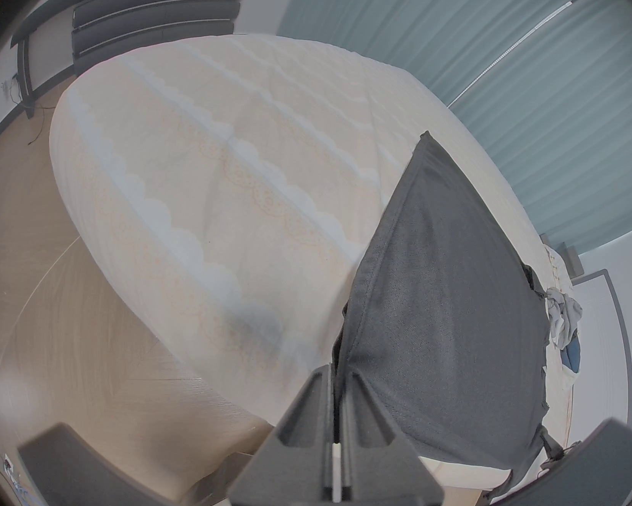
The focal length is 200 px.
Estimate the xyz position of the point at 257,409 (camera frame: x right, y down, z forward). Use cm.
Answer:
(-3.9, 9.7, 10.1)

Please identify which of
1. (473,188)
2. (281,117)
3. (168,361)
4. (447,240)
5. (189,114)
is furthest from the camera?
(168,361)

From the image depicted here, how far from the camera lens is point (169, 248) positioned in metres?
0.097

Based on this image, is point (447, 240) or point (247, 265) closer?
point (247, 265)

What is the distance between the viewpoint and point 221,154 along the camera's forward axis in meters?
0.128

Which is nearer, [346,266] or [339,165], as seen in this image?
[346,266]

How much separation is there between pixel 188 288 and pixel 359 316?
0.331ft

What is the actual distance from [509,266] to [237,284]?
457 millimetres

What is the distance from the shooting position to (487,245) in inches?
10.13

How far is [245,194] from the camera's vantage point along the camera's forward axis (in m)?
0.125

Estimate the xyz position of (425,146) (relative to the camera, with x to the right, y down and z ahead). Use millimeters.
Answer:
(180, -184, 283)

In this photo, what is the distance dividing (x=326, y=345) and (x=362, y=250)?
7.2cm

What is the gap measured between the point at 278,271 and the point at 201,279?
43mm

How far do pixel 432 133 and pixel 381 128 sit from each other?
0.778 ft

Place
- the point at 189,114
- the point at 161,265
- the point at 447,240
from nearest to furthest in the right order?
the point at 161,265
the point at 189,114
the point at 447,240

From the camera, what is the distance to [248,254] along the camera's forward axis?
112 millimetres

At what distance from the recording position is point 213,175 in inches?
4.73

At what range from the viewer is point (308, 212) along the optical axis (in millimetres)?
138

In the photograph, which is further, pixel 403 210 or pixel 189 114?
pixel 403 210

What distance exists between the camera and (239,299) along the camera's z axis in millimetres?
102

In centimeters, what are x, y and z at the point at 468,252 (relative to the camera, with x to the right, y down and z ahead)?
(19.9, -0.4, 21.6)

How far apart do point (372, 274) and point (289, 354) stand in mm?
77

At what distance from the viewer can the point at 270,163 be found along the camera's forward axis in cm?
14.2
